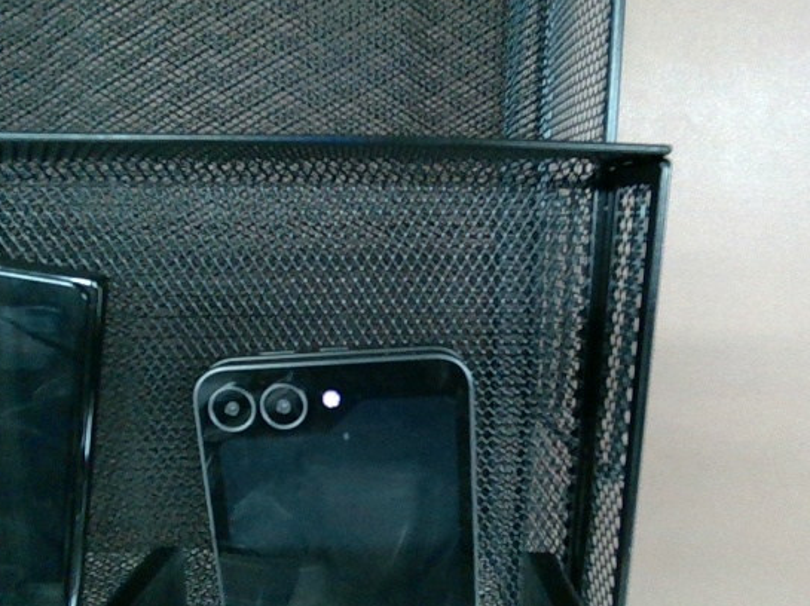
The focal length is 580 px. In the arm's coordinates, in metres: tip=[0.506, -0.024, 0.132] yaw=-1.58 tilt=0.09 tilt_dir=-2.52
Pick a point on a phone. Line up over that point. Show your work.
Phone: pixel (336, 450)
Where the gripper would land: (359, 495)
Gap right in the picture ≈ -0.007 m
Gap up in the picture ≈ 0.019 m
Picture right, in the arm's axes = (cos(yaw), sin(yaw)) = (cos(-1.58), sin(-1.58)) = (-0.009, -1.000)
Picture up, in the arm's axes = (-sin(yaw), cos(yaw)) = (1.000, -0.009)
Move = gap right × picture right + gap up × picture up = -0.007 × (-0.009, -1.000) + 0.019 × (1.000, -0.009) = (0.019, 0.007) m
Goal = tip + move = (0.506, -0.024) + (0.019, 0.007) = (0.525, -0.017) m
Length of the move = √(0.019² + 0.007²) = 0.02025 m
Already lined up (within 0.02 m)? 0.02025 ≥ 0.02, so no
